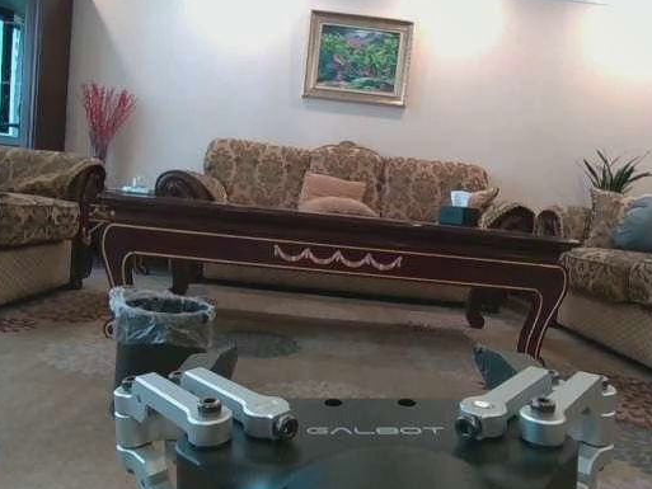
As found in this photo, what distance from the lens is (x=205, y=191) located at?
9.681 feet

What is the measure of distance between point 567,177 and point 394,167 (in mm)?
1448

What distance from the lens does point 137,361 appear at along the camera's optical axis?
45.16 inches

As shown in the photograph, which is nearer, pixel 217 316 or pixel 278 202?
pixel 217 316

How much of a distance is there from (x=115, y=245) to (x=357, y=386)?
980 mm

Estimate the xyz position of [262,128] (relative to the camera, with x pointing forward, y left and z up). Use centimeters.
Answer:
(386.7, 49.3, 89.7)

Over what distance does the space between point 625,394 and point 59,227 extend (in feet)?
7.573

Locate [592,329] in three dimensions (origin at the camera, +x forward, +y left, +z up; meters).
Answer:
(2.307, -1.251, -0.400)

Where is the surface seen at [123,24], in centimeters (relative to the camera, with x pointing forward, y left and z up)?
(380.6, 155.0, 168.8)

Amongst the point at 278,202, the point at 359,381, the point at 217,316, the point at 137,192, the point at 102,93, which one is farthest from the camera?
the point at 102,93

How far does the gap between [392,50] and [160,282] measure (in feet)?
8.002

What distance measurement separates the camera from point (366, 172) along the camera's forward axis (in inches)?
142.41

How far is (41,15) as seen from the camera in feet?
11.197

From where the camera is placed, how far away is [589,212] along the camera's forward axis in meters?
2.613

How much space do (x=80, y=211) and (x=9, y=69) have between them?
1.902 m

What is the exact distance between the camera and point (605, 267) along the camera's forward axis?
214.9 centimetres

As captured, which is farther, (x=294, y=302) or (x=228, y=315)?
(x=294, y=302)

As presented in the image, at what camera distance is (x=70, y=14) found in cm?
375.5

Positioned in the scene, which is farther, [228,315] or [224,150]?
[224,150]

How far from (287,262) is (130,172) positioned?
100.90 inches

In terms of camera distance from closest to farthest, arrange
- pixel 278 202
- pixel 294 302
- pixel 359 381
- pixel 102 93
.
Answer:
1. pixel 359 381
2. pixel 294 302
3. pixel 278 202
4. pixel 102 93

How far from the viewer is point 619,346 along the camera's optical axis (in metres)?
2.096

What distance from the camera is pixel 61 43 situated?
12.082 feet
